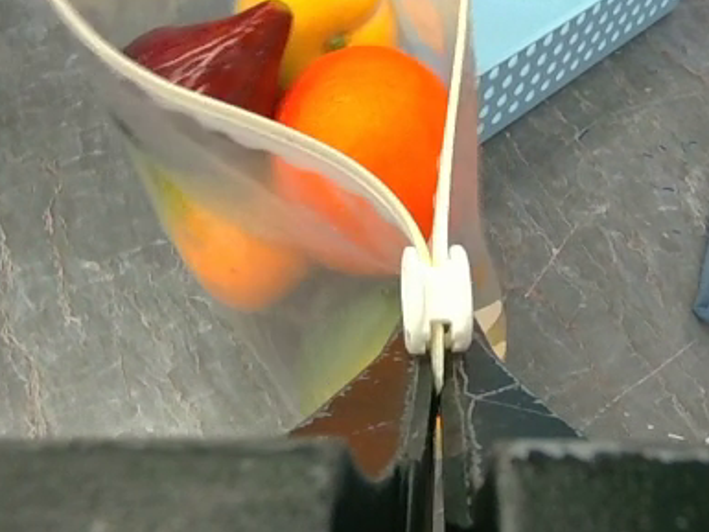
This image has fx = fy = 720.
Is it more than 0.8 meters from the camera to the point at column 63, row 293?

no

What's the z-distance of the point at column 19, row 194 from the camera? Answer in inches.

16.5 inches

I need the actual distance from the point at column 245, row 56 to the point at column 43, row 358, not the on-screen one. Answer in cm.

22.7 centimeters

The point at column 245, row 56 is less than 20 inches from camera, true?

yes

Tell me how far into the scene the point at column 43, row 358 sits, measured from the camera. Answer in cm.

36.8 centimeters

